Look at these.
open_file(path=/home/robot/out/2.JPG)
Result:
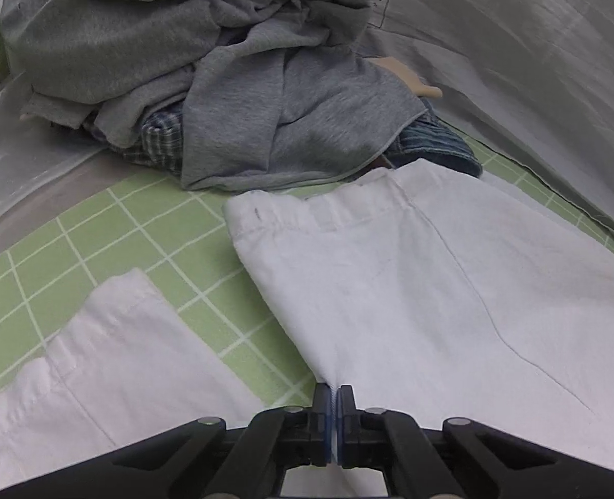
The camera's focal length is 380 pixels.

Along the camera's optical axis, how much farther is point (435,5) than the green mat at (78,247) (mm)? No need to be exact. 148 mm
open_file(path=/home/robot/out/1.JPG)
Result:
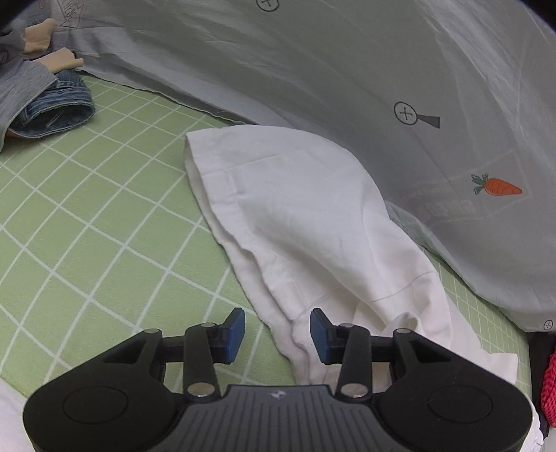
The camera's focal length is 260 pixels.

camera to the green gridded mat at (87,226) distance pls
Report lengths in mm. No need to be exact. 160 mm
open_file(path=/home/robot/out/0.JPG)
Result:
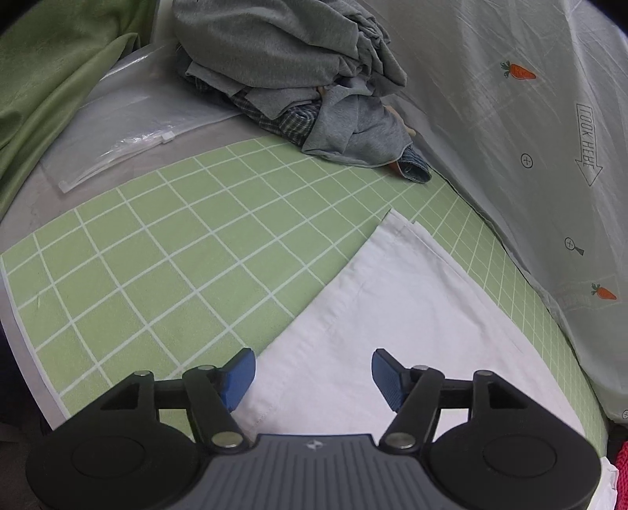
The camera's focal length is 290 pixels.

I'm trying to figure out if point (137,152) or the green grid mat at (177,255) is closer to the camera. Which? the green grid mat at (177,255)
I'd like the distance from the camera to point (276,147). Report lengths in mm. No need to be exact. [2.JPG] 285 mm
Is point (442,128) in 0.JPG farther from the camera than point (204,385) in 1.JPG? yes
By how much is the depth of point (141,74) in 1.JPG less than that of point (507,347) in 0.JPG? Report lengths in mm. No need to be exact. 65 mm
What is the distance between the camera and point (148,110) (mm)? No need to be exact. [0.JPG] 295 mm
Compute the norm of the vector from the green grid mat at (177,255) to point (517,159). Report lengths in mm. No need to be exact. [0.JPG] 593 mm
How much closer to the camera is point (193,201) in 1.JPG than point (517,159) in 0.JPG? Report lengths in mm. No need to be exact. 216 mm
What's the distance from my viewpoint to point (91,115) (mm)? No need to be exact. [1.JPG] 204 mm
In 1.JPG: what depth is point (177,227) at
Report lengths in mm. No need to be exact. 193 mm
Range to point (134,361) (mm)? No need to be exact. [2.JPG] 164 mm
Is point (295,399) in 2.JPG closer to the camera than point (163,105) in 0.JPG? yes
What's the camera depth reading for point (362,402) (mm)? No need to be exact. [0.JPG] 215 mm
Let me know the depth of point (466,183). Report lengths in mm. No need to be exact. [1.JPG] 241 mm
